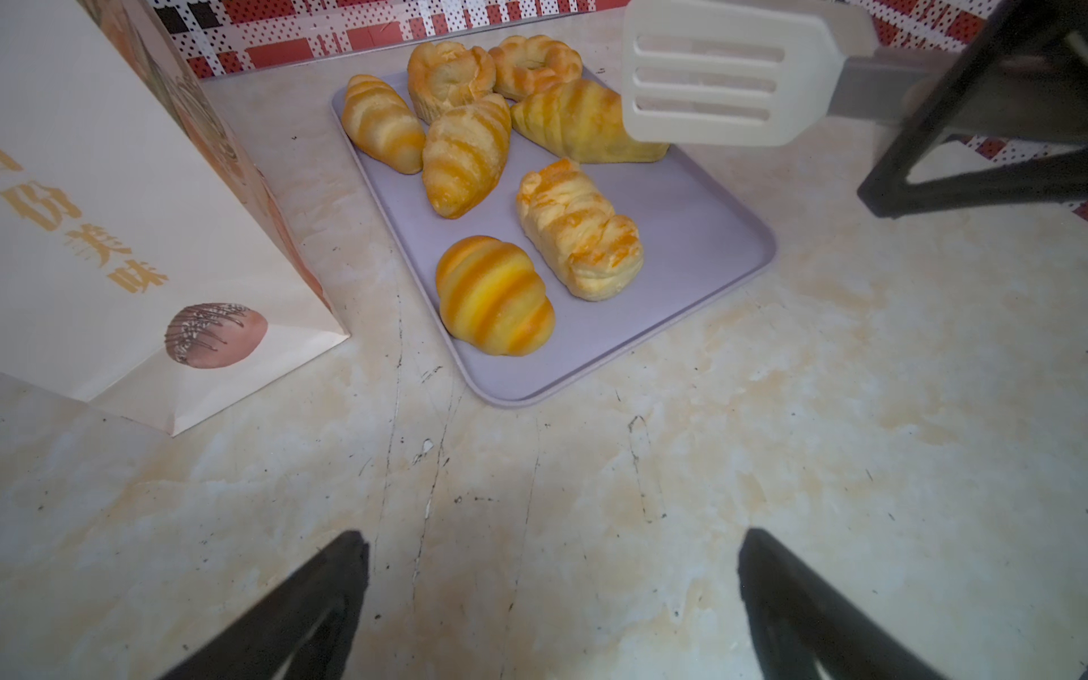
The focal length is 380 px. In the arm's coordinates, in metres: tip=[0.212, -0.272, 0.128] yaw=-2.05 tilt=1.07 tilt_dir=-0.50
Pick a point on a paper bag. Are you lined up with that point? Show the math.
Paper bag: at (164, 305)
Spot straight below the gripper: (540, 588)
Offset right in the picture ≈ -0.176 m
Offset up in the picture ≈ 0.101 m
Picture right, in the arm's axes = (cos(yaw), sin(yaw)) = (cos(-2.05), sin(-2.05)) = (-0.461, -0.887)
Picture up, in the arm's axes = (-sin(yaw), cos(yaw)) = (0.887, -0.461)
Move = offset right × picture right + offset up × picture up = -0.176 × (-0.461, -0.887) + 0.101 × (0.887, -0.461) = (0.171, 0.110) m
New position = tip + move = (0.212, -0.272) + (0.171, 0.110) = (0.383, -0.162) m
Length of the move = √(0.171² + 0.110²) = 0.203 m
Lined up (within 0.02 m)? 0.203 ≥ 0.02, so no
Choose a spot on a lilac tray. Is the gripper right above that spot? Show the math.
Lilac tray: at (708, 244)
Spot straight below the gripper: (540, 588)
Offset right in the picture ≈ 0.136 m
Offset up in the picture ≈ 0.224 m
Picture right, in the arm's axes = (cos(yaw), sin(yaw)) = (cos(-2.05), sin(-2.05)) = (-0.461, -0.887)
Picture up, in the arm's axes = (-sin(yaw), cos(yaw)) = (0.887, -0.461)
Move = offset right × picture right + offset up × picture up = 0.136 × (-0.461, -0.887) + 0.224 × (0.887, -0.461) = (0.136, -0.224) m
New position = tip + move = (0.212, -0.272) + (0.136, -0.224) = (0.348, -0.496) m
Length of the move = √(0.136² + (-0.224)²) = 0.262 m
Lined up (within 0.02 m)? 0.262 ≥ 0.02, so no
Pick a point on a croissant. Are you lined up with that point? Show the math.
Croissant: at (383, 128)
Spot straight below the gripper: (540, 588)
Offset right in the picture ≈ -0.135 m
Offset up in the picture ≈ 0.308 m
Picture right, in the arm's axes = (cos(yaw), sin(yaw)) = (cos(-2.05), sin(-2.05)) = (-0.461, -0.887)
Picture up, in the arm's axes = (-sin(yaw), cos(yaw)) = (0.887, -0.461)
Move = offset right × picture right + offset up × picture up = -0.135 × (-0.461, -0.887) + 0.308 × (0.887, -0.461) = (0.335, -0.022) m
New position = tip + move = (0.212, -0.272) + (0.335, -0.022) = (0.547, -0.294) m
Length of the move = √(0.335² + (-0.022)²) = 0.336 m
Lined up (within 0.02 m)? 0.336 ≥ 0.02, so no
